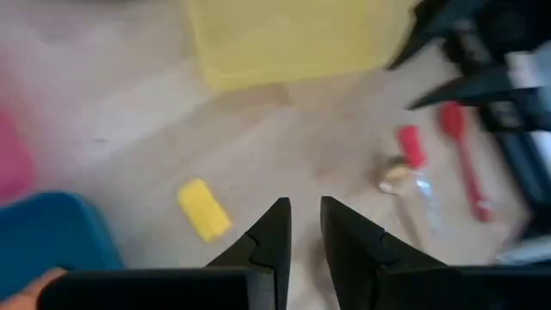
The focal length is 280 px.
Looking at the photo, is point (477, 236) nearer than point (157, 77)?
No

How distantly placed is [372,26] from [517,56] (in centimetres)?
20.1

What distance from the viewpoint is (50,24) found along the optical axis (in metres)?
0.246

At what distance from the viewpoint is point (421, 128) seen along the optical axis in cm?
40.8

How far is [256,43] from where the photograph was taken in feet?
1.045

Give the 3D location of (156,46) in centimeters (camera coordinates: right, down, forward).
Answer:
(-12.2, -11.3, 27.9)

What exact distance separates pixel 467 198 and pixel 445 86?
27.5cm

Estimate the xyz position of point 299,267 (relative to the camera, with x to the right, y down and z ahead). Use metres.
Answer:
(0.024, 0.124, 0.317)

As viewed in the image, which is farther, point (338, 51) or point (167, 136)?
point (338, 51)

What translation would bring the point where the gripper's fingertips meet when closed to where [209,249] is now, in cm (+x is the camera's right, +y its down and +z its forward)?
(-7.9, 7.3, 17.2)

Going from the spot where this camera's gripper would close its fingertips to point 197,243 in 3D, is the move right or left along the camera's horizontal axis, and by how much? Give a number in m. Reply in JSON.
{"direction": "left", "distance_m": 0.090}

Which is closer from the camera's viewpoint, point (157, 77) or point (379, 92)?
point (157, 77)

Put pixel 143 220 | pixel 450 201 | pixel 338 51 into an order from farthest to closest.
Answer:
1. pixel 450 201
2. pixel 338 51
3. pixel 143 220

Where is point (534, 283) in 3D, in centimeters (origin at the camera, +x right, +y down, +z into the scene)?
(3.3, 1.6, 3.5)

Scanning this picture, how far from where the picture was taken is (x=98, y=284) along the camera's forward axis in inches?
1.40

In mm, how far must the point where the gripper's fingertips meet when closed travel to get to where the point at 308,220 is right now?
225

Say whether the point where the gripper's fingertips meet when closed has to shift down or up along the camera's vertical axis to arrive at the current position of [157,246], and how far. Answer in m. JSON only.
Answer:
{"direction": "down", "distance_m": 0.065}

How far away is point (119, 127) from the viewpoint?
260 millimetres

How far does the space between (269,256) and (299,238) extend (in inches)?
10.57

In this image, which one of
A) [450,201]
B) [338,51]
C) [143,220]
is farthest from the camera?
[450,201]

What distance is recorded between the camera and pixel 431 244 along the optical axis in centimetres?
39.7

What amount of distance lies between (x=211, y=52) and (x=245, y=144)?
0.104m

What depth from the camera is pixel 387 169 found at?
0.376 metres

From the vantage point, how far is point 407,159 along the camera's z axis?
1.263 ft

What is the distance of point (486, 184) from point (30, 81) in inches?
23.92

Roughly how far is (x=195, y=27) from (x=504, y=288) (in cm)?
32.4

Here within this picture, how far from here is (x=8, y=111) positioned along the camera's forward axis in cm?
23.0
